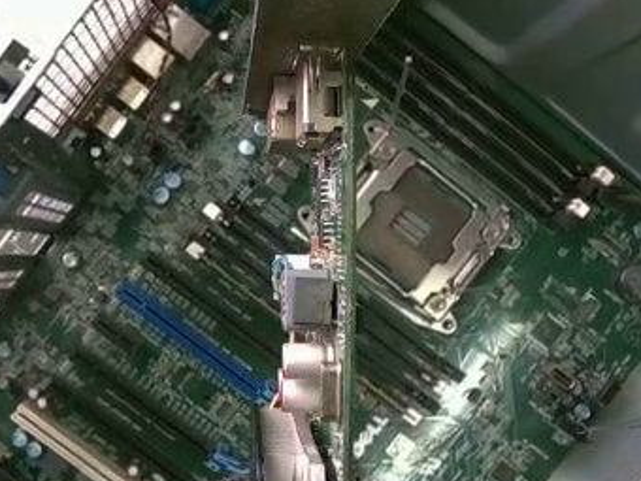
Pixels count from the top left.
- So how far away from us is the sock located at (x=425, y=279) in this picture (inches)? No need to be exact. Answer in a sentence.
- I don't see any sock in this image.
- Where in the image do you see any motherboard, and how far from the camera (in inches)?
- (x=100, y=240), 15 inches
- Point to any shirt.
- I can't tell, because I don't see any shirt.
